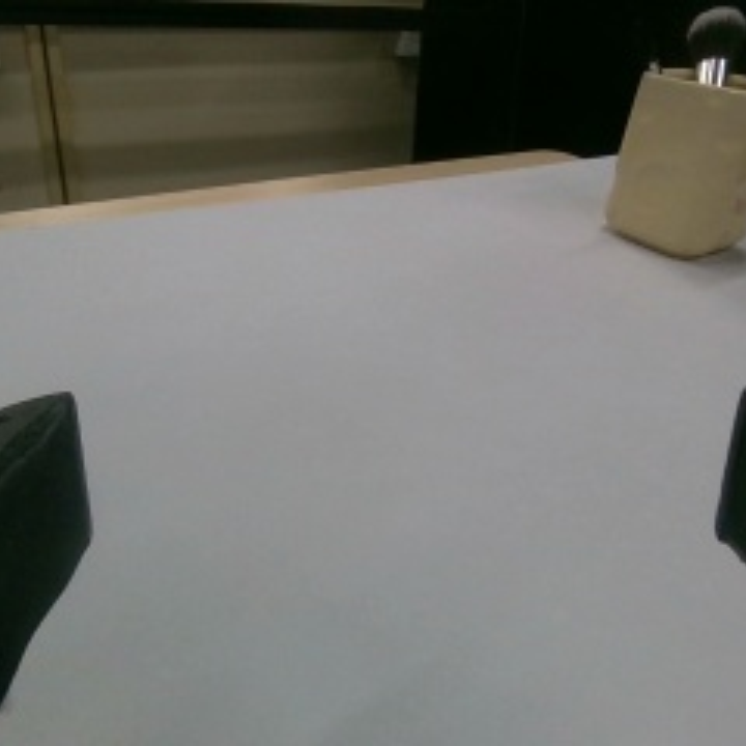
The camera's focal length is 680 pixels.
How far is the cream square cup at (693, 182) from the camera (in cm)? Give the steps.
True size ≈ 10.5 cm
Edges: (671, 256), (721, 89)
Apparent size = √((721 − 671)² + (256 − 89)²) = 174 px
Distance from the camera = focal length × true size / apparent size = 680 × 10.5 / 174 = 41.0 cm
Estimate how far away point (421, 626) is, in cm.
19.6
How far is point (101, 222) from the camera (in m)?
0.441
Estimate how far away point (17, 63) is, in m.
1.317
